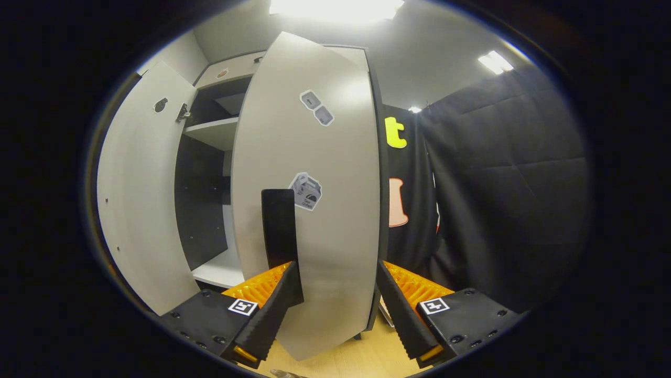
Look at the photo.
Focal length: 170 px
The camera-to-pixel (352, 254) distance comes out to 331 mm.
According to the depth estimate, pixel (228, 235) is 585 mm from the camera.
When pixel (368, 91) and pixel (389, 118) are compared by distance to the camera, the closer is pixel (368, 91).
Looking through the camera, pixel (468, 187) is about 719 mm away.
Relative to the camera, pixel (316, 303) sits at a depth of 317 mm.
